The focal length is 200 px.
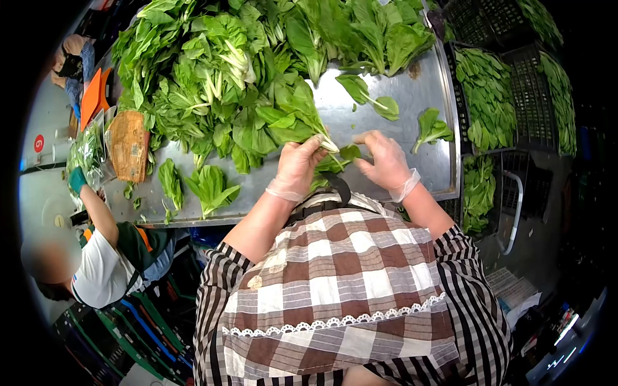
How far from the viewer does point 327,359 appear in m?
0.128

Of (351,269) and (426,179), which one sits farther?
(426,179)

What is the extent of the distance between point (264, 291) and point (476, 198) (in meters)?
0.980

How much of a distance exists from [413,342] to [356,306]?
72 millimetres

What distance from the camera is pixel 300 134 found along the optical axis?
35.0 centimetres

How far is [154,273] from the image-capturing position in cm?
56.4

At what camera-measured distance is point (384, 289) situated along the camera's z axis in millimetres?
185

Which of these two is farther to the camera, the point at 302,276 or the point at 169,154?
the point at 169,154

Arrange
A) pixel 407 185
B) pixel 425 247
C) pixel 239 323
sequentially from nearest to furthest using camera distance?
pixel 239 323 → pixel 425 247 → pixel 407 185

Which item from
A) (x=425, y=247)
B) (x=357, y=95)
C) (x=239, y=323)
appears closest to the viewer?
(x=239, y=323)

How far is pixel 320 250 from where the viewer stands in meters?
0.231

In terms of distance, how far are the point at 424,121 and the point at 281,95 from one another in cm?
37.5

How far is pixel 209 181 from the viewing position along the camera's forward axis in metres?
0.493

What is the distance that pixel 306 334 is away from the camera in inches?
5.98

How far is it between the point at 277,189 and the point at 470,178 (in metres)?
0.873

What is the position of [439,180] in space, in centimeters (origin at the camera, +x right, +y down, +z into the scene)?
(34.2, -4.4, 49.2)

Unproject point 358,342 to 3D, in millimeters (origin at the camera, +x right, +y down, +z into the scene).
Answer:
(35, 135, 142)

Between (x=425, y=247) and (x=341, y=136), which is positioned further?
(x=341, y=136)

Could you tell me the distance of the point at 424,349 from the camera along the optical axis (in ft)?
0.406

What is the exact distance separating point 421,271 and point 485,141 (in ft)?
2.227

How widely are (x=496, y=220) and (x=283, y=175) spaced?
3.325 feet

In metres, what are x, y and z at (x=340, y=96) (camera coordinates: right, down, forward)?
(0.052, -0.254, 0.461)

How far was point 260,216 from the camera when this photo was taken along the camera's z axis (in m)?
0.321
